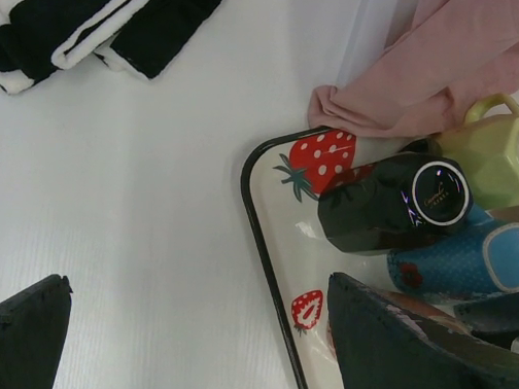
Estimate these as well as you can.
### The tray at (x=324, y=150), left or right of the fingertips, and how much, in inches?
right by 4.7 in

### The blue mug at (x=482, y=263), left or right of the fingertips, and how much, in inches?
right by 8.3 in

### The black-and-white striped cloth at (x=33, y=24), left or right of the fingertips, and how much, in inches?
left by 4.9 in

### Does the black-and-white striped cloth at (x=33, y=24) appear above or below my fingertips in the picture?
above

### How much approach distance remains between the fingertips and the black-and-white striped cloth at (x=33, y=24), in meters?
0.253 m

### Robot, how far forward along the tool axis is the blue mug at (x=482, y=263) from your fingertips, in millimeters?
105 mm

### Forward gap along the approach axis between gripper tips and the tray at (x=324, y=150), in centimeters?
24.2 cm

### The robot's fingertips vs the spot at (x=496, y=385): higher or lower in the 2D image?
higher

